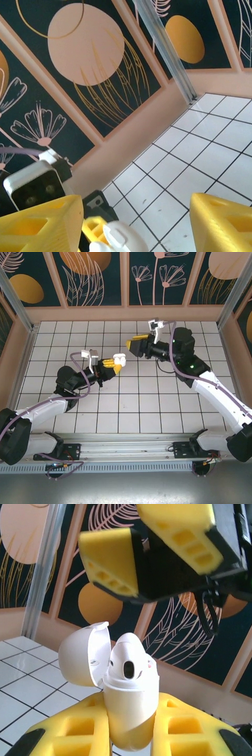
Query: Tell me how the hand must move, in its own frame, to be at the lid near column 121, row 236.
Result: 0.009 m left / 0.055 m down / 0.024 m forward.
